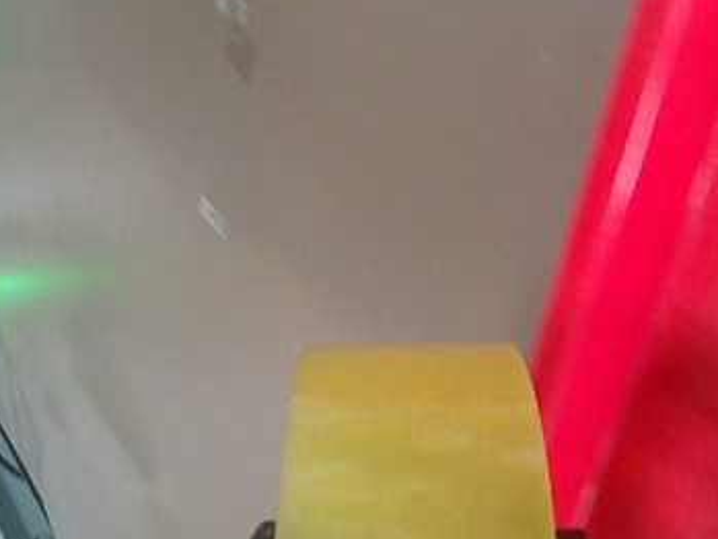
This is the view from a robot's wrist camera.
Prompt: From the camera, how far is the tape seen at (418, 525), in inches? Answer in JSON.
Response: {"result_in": 5.1}

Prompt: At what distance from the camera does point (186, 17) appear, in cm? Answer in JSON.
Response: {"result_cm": 49.3}

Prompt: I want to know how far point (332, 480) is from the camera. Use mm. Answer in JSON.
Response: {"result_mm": 137}

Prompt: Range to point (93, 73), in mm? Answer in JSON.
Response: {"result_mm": 632}

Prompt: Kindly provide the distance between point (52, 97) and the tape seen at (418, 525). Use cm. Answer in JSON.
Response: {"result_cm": 67.6}

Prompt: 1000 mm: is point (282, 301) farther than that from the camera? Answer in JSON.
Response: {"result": false}

